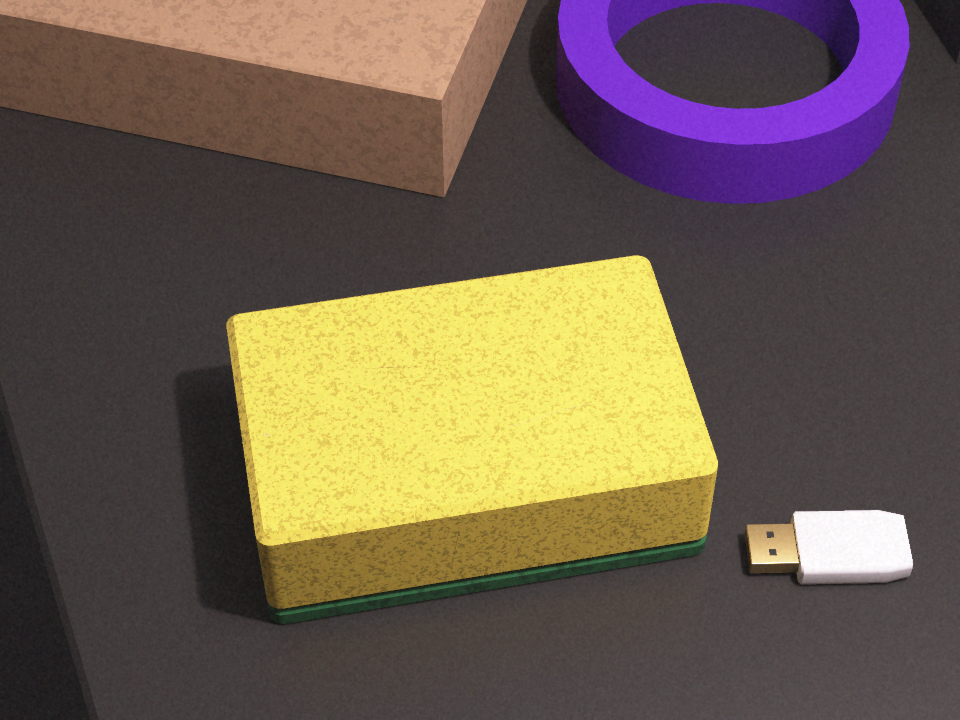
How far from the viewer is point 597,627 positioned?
0.45m

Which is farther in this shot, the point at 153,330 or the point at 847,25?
the point at 847,25

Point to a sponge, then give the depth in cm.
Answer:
(468, 437), 44.4 cm

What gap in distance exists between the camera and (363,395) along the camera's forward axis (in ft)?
1.48

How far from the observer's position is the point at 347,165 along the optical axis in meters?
0.55

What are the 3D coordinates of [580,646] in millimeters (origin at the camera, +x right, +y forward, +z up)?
(24, 450, -70)

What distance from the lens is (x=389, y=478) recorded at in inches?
17.19

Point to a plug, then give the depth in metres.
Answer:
[832,547], 0.459 metres

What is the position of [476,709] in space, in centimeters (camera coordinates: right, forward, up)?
(-0.1, 44.0, -8.3)

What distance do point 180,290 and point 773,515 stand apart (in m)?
0.18

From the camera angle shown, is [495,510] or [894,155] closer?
[495,510]

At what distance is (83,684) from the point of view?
1.463ft

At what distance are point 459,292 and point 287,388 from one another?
5.2 cm

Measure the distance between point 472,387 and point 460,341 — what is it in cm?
1.5

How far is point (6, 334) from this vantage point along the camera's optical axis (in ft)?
1.69

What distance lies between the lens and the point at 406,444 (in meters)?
0.44

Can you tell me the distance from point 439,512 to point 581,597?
5.0 centimetres

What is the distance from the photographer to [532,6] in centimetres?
60.2

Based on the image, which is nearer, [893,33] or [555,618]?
[555,618]
